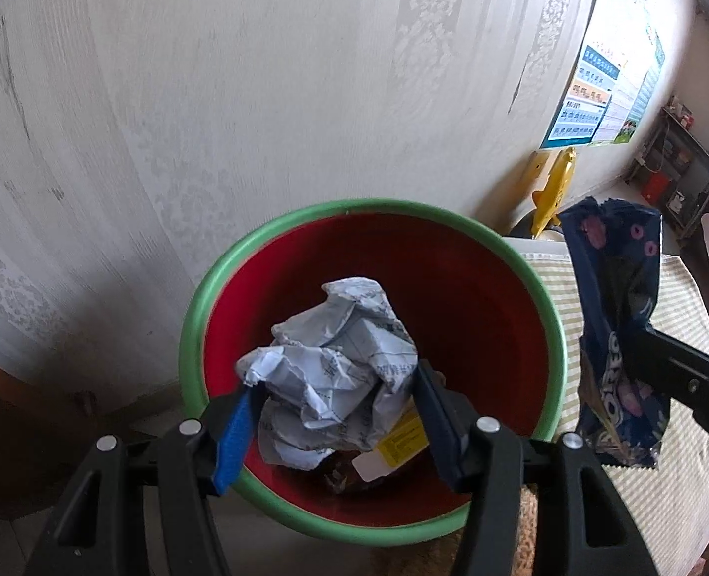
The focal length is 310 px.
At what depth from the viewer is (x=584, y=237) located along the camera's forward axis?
0.353 feet

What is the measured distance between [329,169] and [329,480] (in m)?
0.318

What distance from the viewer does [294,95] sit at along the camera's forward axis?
0.761 feet

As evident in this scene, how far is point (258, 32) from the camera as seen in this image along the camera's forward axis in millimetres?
167

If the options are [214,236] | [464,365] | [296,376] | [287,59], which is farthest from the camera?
[214,236]

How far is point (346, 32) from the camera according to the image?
20.0 centimetres

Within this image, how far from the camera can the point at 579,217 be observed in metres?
0.111

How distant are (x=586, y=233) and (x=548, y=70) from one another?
18.86 inches

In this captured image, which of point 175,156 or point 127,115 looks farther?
point 175,156

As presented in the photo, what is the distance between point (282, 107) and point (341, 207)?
11.3 centimetres

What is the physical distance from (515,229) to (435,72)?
0.568m

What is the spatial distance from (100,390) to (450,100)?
0.721m

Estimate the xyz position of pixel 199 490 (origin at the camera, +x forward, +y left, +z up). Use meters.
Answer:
(0.051, 0.035, -0.046)

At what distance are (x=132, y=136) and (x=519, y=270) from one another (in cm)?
32.1

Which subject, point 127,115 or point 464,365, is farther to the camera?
point 464,365

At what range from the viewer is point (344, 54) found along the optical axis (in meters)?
0.218

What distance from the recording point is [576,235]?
0.109 metres

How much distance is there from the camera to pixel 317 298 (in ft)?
0.953

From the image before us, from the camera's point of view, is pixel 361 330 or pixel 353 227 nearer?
pixel 361 330

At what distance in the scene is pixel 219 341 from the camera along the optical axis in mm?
187

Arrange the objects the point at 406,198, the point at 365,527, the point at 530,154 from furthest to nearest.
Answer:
the point at 530,154
the point at 406,198
the point at 365,527

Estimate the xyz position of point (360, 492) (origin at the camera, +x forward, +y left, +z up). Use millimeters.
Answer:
(219, -7, -174)

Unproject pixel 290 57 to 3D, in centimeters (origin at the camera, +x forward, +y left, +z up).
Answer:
(19.9, 5.1, 19.4)
